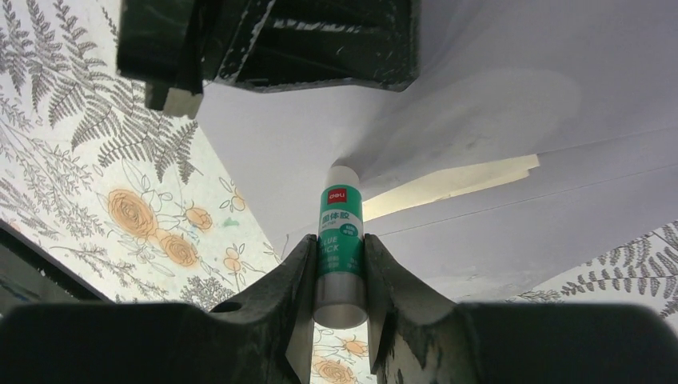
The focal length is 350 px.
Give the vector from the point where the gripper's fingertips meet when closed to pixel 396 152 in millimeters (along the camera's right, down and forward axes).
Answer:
(27, -39, 17)

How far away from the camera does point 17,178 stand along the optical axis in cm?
25.8

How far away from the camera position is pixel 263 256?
0.738 feet

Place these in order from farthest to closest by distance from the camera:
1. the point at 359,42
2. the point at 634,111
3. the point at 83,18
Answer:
the point at 83,18
the point at 634,111
the point at 359,42

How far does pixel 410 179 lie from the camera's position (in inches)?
6.74

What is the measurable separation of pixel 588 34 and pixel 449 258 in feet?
0.38

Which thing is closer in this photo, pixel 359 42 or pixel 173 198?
pixel 359 42

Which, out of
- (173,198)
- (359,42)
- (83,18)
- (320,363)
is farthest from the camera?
(320,363)

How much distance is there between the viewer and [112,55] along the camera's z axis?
18.5 cm

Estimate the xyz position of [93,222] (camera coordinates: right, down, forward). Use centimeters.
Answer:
(-18.8, 2.0, 25.8)

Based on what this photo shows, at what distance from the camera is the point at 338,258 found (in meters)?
0.13

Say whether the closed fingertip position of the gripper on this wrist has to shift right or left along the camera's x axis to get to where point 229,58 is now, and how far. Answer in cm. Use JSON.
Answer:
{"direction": "left", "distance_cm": 2.7}

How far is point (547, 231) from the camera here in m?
0.17

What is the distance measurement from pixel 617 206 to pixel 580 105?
5.1 cm

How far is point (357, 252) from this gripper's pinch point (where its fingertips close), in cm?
1.9

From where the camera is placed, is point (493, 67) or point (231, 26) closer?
point (231, 26)

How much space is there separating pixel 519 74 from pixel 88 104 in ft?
0.77

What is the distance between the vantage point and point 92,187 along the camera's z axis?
239mm

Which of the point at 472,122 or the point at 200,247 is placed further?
the point at 200,247

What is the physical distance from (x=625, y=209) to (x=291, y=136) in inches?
6.21

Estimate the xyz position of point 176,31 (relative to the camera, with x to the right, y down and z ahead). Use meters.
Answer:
(-0.030, -0.030, 0.063)

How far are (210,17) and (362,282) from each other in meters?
0.09

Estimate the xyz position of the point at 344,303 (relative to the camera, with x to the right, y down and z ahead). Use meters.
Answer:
(0.001, 0.036, 0.115)

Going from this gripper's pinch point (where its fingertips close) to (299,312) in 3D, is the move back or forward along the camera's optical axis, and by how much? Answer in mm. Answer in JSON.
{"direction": "back", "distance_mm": 62}

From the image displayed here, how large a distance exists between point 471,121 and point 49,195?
29.9 cm

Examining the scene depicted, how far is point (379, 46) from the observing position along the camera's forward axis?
4.52 inches

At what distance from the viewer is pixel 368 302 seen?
0.12 meters
